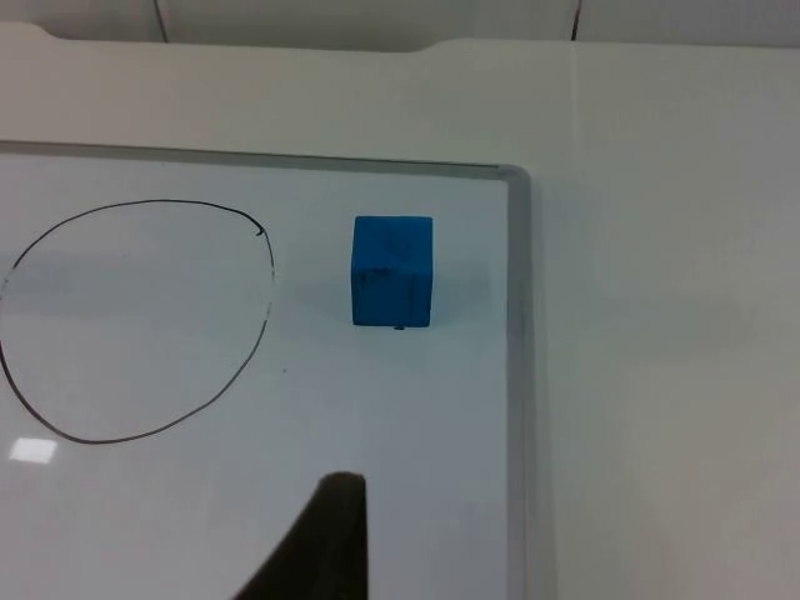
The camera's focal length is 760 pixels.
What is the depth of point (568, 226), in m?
0.55
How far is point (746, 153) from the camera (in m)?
0.60
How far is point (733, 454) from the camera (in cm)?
42.4
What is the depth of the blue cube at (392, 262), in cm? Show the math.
True size ≈ 6.9 cm
Edge pixels: (392, 216), (392, 326)
Apparent size = 326 − 216 = 110 px
Distance from the camera = focal length × true size ÷ apparent size = 760 × 6.9 ÷ 110 = 47.7 cm
